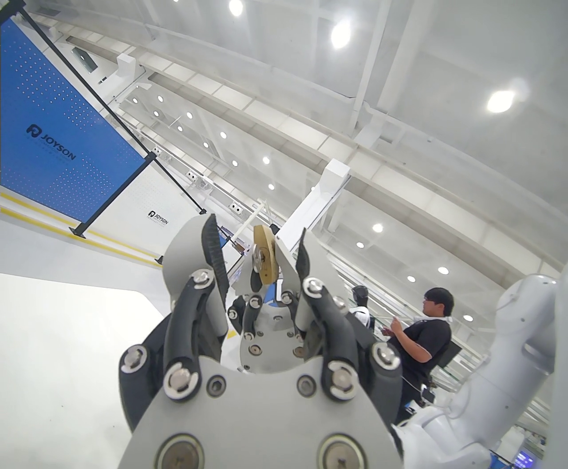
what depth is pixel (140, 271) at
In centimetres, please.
254.2 centimetres
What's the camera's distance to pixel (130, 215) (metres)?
2.557 metres
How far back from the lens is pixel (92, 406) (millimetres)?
269 millimetres
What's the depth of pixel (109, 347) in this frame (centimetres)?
38.7 centimetres
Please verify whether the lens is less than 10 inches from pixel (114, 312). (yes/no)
no
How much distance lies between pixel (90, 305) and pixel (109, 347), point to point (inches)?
4.7 inches
